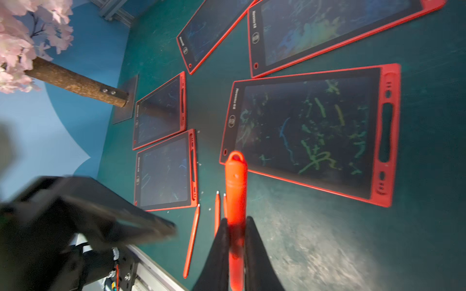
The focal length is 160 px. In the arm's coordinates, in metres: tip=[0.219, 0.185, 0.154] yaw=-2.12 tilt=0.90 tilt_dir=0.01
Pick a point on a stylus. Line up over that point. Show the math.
Stylus: pixel (235, 181)
Going straight down, the gripper lands at: (234, 229)
Offset right in the image ≈ 0.013 m
Offset up in the image ≈ 0.025 m
Image right, in the arm's axes = (cos(yaw), sin(yaw)) = (cos(-2.12), sin(-2.12)) = (-0.522, -0.853)
Image up, in the arm's axes = (-sin(yaw), cos(yaw)) = (0.853, -0.522)
Move = offset right × image right + offset up × image up = 0.013 × (-0.522, -0.853) + 0.025 × (0.853, -0.522) = (0.015, -0.024) m
New position = tip + move = (0.219, 0.185) + (0.015, -0.024) = (0.234, 0.161) m
Distance to move = √(0.015² + (-0.024)²) = 0.028 m
Lined up before the move (within 0.02 m)? 0.028 ≥ 0.02, so no
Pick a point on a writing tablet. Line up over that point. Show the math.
Writing tablet: pixel (310, 133)
Going straight down, the gripper lands at: (234, 229)
Offset right in the image ≈ 0.026 m
Offset up in the image ≈ 0.085 m
Image right, in the arm's axes = (cos(yaw), sin(yaw)) = (cos(-2.12), sin(-2.12)) = (-0.522, -0.853)
Image up, in the arm's axes = (-sin(yaw), cos(yaw)) = (0.853, -0.522)
Move = offset right × image right + offset up × image up = 0.026 × (-0.522, -0.853) + 0.085 × (0.853, -0.522) = (0.059, -0.067) m
New position = tip + move = (0.219, 0.185) + (0.059, -0.067) = (0.278, 0.118) m
Distance to move = √(0.059² + (-0.067)²) = 0.089 m
Lined up before the move (within 0.02 m)? 0.089 ≥ 0.02, so no
